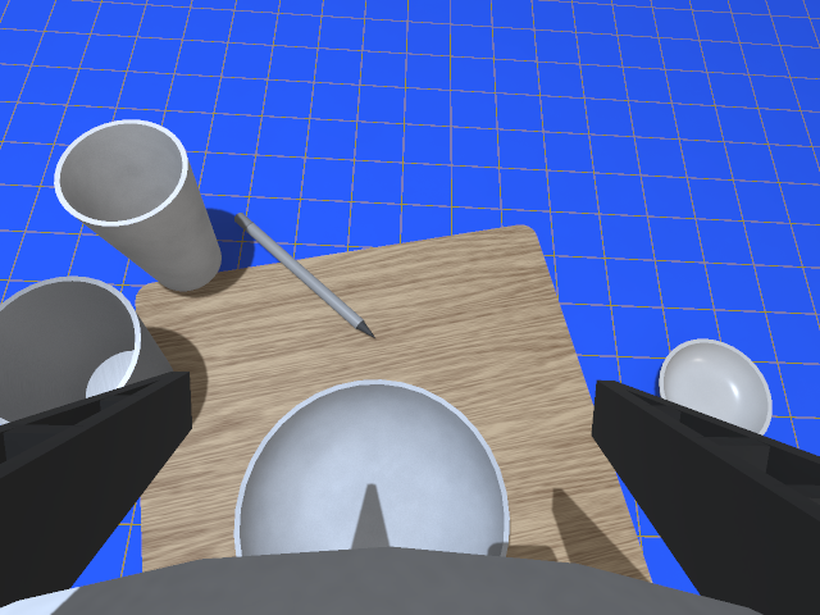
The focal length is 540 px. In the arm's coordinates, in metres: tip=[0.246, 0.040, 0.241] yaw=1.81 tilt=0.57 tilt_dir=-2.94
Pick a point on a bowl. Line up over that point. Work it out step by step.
Bowl: at (373, 477)
Where the gripper would land: (383, 479)
Error right in the image ≈ -0.007 m
Error up in the image ≈ 0.002 m
Image right, in the arm's axes = (cos(yaw), sin(yaw)) = (cos(1.81), sin(1.81)) = (-0.237, 0.972)
Image up, in the arm's axes = (-sin(yaw), cos(yaw)) = (-0.972, -0.237)
Move = error right × image right + error up × image up = -0.007 × (-0.237, 0.972) + 0.002 × (-0.972, -0.237) = (0.000, -0.007) m
Goal = tip + move = (0.246, 0.040) + (0.000, -0.007) = (0.246, 0.033) m
Distance to move = √(0.000² + (-0.007)²) = 0.007 m
Lined up already (within 0.02 m)? 0.007 < 0.02, so yes
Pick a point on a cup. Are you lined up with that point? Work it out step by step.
Cup: at (71, 345)
Where the gripper would land: (383, 479)
Error right in the image ≈ -0.202 m
Error up in the image ≈ 0.077 m
Image right, in the arm's axes = (cos(yaw), sin(yaw)) = (cos(1.81), sin(1.81)) = (-0.237, 0.972)
Image up, in the arm's axes = (-sin(yaw), cos(yaw)) = (-0.972, -0.237)
Move = error right × image right + error up × image up = -0.202 × (-0.237, 0.972) + 0.077 × (-0.972, -0.237) = (-0.027, -0.215) m
Goal = tip + move = (0.246, 0.040) + (-0.027, -0.215) = (0.219, -0.175) m
Distance to move = √((-0.027)² + (-0.215)²) = 0.217 m
Lined up (within 0.02 m)? 0.217 ≥ 0.02, so no
